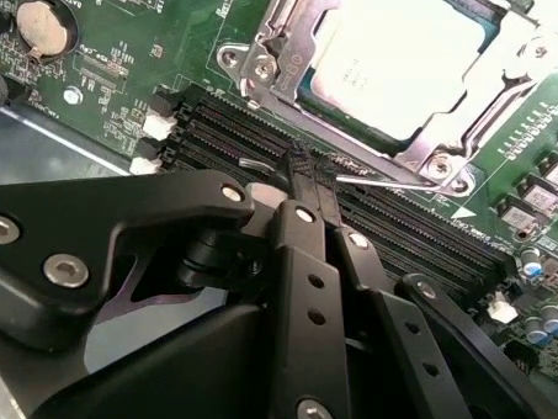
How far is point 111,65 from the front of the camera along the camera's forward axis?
0.598 ft

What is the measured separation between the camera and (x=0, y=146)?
184mm

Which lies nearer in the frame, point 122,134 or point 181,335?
point 181,335

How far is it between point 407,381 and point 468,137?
106 mm

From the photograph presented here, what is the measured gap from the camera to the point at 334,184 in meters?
0.154

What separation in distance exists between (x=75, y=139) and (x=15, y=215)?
0.457ft

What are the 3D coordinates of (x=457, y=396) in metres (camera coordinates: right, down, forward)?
(0.029, 0.031, 0.080)

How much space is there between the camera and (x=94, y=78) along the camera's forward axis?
18.7 centimetres

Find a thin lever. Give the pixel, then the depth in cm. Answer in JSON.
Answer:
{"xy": [382, 181], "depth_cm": 18.2}

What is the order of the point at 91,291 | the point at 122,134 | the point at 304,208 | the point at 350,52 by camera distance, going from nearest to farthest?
the point at 91,291, the point at 304,208, the point at 350,52, the point at 122,134

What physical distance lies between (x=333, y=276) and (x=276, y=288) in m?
0.015

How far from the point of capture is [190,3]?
162 millimetres

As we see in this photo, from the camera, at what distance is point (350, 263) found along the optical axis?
4.53 inches

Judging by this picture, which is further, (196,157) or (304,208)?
(196,157)

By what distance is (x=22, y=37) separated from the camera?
7.03 inches

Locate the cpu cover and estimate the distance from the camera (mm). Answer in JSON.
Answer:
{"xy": [295, 30], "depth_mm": 154}

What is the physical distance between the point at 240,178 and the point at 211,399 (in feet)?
0.444

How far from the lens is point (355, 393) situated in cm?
8.1

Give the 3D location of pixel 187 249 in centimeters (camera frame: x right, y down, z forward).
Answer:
(-2.0, 0.9, 10.7)
